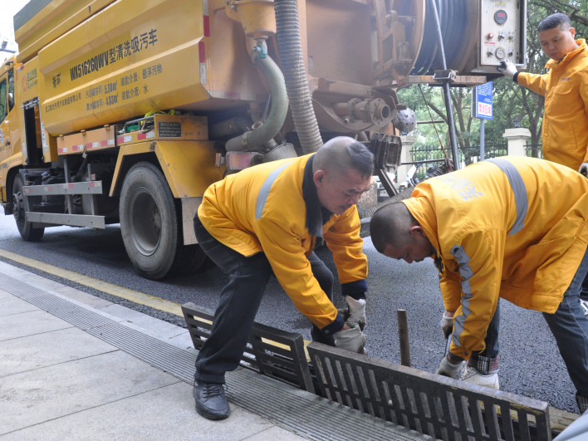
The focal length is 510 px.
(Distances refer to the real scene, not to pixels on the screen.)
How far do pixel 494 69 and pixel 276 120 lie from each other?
2.33 meters

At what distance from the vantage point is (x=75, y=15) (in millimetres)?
5732

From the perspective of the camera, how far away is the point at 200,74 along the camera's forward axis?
13.2ft

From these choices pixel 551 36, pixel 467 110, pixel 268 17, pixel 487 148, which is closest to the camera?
pixel 551 36

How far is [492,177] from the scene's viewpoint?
2.04 m

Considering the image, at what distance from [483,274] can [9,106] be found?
8488 mm

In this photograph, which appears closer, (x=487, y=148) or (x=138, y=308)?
(x=138, y=308)

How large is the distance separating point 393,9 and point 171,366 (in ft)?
11.7

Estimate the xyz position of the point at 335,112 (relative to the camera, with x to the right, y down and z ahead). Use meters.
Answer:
(0.37, -0.98, 4.61)

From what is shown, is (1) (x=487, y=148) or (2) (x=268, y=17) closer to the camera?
(2) (x=268, y=17)

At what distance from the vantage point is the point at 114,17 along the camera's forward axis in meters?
4.94

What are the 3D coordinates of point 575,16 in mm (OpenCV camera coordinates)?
(7502, -5450, 13434)

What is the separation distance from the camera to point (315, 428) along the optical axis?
2114mm

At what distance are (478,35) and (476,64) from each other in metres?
0.26

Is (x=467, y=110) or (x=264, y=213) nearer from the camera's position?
(x=264, y=213)

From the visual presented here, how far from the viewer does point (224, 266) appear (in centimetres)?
254

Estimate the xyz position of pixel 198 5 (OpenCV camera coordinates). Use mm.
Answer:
(-767, -1720, 4065)

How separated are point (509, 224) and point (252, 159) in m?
2.66

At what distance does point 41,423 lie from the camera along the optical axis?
2.21 meters

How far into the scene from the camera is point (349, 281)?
273 centimetres

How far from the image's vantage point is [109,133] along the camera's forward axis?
18.0ft

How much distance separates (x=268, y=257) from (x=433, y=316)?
6.29ft

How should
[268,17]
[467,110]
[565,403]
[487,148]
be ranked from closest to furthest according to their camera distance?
[565,403]
[268,17]
[487,148]
[467,110]
